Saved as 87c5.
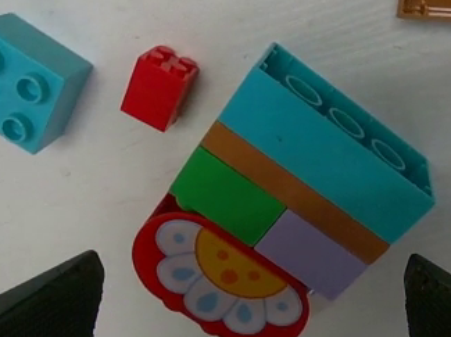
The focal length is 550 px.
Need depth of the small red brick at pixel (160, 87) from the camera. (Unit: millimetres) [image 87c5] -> Roughly 173 mm
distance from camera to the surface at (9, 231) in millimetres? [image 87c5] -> Roughly 231 mm
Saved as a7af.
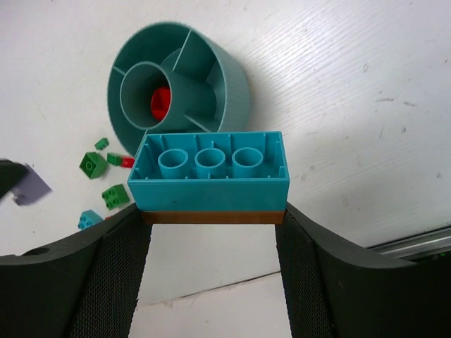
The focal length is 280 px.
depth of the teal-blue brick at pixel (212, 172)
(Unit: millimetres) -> Roughly 113 mm
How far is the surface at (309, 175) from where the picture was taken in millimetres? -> Roughly 325 mm
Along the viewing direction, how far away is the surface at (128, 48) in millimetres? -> Roughly 296 mm
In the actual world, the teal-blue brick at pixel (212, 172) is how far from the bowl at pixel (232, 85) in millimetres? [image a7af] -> Roughly 176 mm
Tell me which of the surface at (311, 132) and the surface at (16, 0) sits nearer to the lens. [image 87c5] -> The surface at (311, 132)
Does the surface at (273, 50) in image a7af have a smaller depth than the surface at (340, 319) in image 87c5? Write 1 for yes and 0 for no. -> 0
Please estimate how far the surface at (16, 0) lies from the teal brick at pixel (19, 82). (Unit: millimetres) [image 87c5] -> Roughly 32 mm
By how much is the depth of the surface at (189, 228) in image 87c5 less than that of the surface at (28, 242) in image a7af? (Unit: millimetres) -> 413 mm
